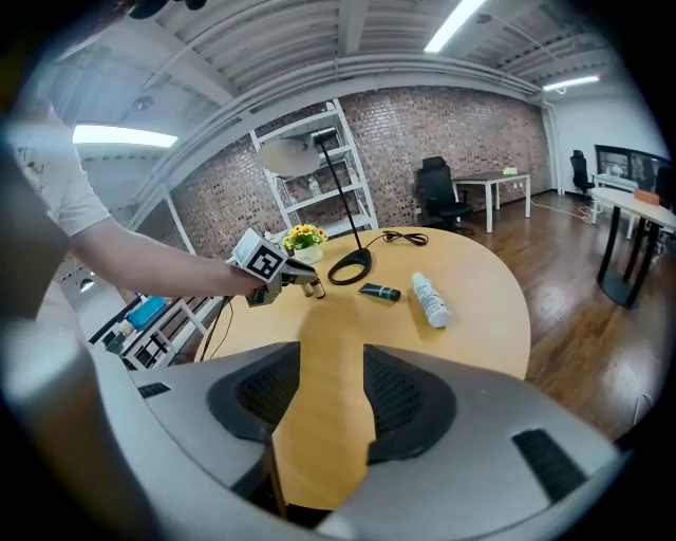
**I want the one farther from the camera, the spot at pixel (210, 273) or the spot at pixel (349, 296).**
I think the spot at pixel (349, 296).

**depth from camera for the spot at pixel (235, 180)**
It's about 2133 millimetres away.

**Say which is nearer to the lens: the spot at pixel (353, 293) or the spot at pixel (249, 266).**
That would be the spot at pixel (249, 266).

